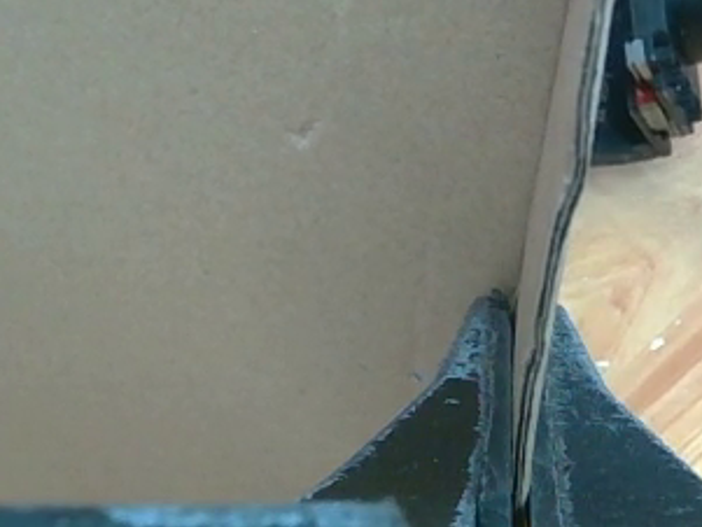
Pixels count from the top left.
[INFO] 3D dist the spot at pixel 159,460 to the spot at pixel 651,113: 0.245 meters
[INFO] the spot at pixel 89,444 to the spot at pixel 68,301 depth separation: 0.029 meters
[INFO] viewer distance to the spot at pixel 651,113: 0.373 meters
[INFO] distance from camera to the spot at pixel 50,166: 0.163 meters
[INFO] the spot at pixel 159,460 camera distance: 0.205 meters
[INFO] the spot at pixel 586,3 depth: 0.108 meters
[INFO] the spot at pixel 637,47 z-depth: 0.344 meters
